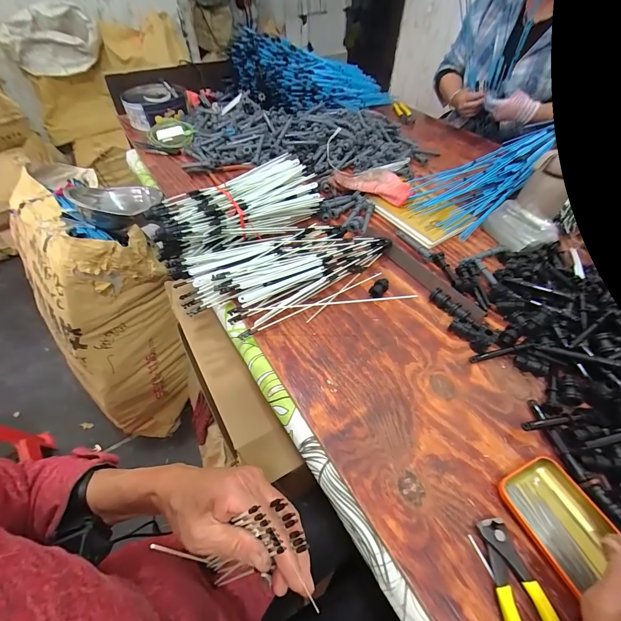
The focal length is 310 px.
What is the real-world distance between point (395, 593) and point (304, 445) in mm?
166

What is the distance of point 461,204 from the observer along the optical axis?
2.218ft

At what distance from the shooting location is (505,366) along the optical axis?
444 millimetres

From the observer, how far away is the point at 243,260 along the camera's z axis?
0.510 m

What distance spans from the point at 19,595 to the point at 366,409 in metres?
0.325

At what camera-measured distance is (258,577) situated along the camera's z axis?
441 millimetres

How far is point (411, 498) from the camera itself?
334 millimetres

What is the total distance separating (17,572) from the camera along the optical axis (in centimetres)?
17.3

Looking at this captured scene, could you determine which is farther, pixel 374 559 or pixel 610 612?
pixel 374 559

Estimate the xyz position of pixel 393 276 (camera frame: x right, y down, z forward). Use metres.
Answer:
(0.152, -0.063, 0.563)

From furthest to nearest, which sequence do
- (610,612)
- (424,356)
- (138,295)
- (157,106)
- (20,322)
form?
(20,322)
(157,106)
(138,295)
(424,356)
(610,612)

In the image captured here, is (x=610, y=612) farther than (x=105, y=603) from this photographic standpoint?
Yes

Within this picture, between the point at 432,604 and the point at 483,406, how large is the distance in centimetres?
22.0

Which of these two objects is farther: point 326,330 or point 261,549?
point 326,330

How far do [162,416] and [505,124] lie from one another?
5.282 feet

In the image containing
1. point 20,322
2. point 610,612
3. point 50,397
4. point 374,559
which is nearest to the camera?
point 610,612

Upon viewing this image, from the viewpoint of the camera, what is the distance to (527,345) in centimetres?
44.8

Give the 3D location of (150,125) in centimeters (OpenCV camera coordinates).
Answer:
(-52.5, -60.9, 101.4)

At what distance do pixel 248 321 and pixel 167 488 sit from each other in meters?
0.254

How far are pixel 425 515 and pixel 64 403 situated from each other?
147.7 centimetres

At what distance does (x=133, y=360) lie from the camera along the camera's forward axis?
2.825 ft

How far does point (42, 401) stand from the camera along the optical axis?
126.8 cm

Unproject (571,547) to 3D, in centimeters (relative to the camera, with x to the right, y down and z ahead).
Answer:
(26.1, 23.7, 30.9)
